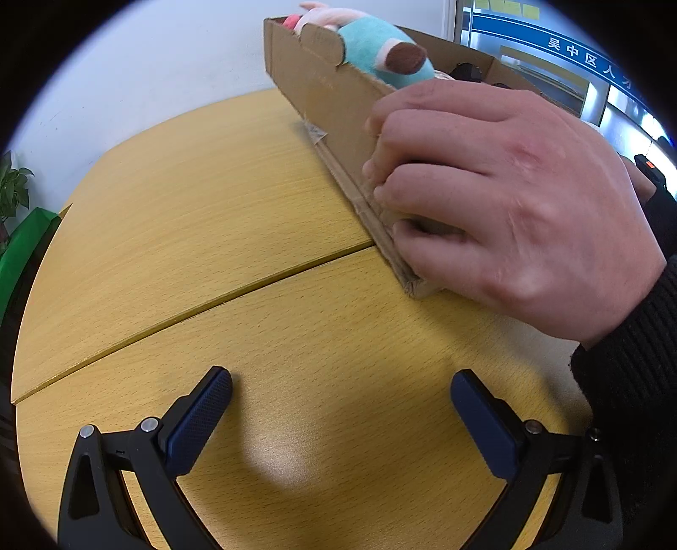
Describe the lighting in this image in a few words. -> Bright indoor lighting, dark corners
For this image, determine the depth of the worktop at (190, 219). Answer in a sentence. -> Relative to the camera, the worktop at (190, 219) sits at a depth of 19.2 centimeters.
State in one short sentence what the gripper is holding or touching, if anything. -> The gripper is open and isn't holding anything.
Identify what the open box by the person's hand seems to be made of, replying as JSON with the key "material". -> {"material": "cardboard"}
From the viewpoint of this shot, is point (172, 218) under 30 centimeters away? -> Yes
